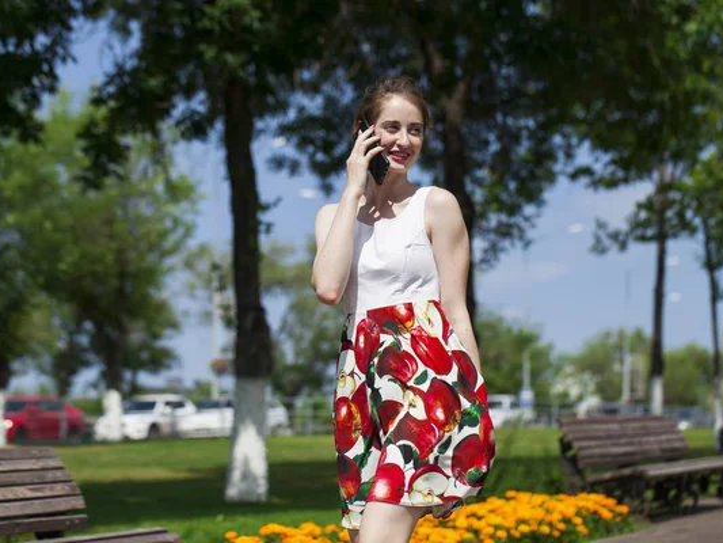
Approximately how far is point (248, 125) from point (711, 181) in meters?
13.5

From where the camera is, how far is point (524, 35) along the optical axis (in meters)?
16.2

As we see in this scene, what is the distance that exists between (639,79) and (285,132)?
5498 millimetres

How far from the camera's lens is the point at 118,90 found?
15162mm

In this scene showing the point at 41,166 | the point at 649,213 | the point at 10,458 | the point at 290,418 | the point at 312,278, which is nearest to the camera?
the point at 312,278

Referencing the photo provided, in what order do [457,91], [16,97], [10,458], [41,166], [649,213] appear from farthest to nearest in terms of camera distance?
[41,166] → [649,213] → [457,91] → [16,97] → [10,458]

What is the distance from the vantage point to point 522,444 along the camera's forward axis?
23316mm

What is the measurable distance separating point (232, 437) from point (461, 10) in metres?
5.66

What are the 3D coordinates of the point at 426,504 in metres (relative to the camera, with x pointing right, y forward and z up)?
(0.19, 3.76, -0.67)

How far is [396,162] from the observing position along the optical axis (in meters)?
3.99

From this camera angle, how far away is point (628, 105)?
705 inches

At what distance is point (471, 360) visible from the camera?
13.0 feet

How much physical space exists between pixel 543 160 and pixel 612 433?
1076 cm

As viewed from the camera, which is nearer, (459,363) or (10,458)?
(459,363)

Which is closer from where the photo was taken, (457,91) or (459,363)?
(459,363)

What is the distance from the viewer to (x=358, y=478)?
3.89 meters

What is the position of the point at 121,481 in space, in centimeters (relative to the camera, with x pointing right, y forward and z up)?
(-342, 1852, -299)

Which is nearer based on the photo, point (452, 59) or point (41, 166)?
point (452, 59)

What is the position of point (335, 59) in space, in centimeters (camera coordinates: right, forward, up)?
(-37, 1852, 303)

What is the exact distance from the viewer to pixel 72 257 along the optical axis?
38337mm

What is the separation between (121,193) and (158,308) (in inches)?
199

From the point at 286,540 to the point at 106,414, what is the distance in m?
33.2

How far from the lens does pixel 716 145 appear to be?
26.0 metres
